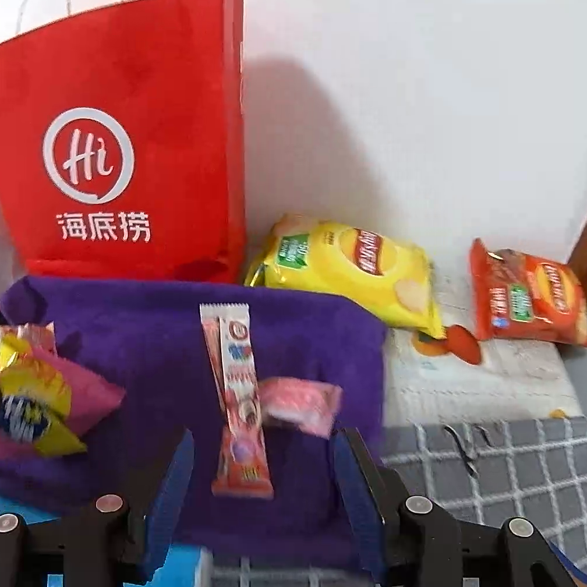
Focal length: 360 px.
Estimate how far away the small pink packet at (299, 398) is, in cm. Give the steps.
True size ≈ 3.3 cm
Opposite edges: (292, 426), (304, 379)
Size in pixels = √((304 − 292)² + (426 − 379)²) = 49 px
Distance = focal length × true size ÷ size in pixels = 360 × 3.3 ÷ 49 = 24.2 cm
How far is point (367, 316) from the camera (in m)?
0.288
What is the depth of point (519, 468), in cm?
22.5
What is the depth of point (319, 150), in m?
0.323
